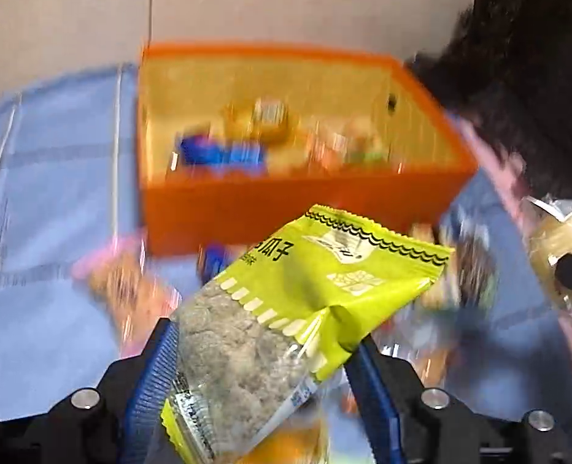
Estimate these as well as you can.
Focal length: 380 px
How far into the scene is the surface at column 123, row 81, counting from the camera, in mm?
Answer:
479 mm.
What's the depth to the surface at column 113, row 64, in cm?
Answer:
46.0 cm.
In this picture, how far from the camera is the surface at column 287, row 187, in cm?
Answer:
29.9 cm.
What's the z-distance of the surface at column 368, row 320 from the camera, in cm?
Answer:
10.8 cm.
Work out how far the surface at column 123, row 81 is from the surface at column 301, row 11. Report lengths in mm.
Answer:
277 mm.
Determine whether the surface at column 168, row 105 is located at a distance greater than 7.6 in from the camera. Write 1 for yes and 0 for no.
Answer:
1
